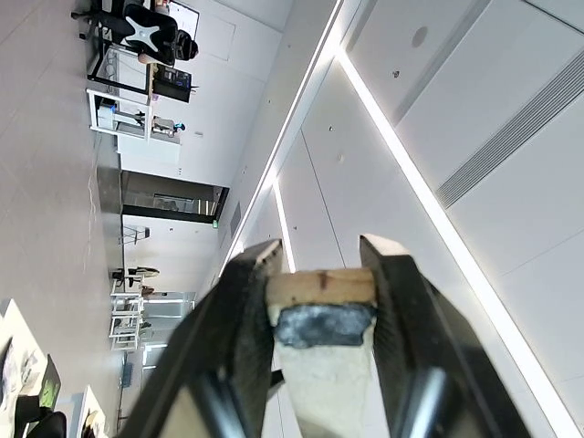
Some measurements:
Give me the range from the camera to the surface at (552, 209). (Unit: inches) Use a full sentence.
Relative to the camera, the surface at (552, 209) sits at a depth of 47.9 in.
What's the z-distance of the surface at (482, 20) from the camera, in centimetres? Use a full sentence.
The range from the camera to the surface at (482, 20) is 152.7 cm.
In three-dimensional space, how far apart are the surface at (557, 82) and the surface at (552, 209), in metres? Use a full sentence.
As the crow flies, the surface at (557, 82) to the surface at (552, 209) is 0.565 m.
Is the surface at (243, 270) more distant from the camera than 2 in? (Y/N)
Y
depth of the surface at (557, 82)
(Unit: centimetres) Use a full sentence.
The surface at (557, 82) sits 120.0 cm from the camera.
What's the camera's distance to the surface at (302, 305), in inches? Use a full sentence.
The z-distance from the camera to the surface at (302, 305) is 2.8 in.
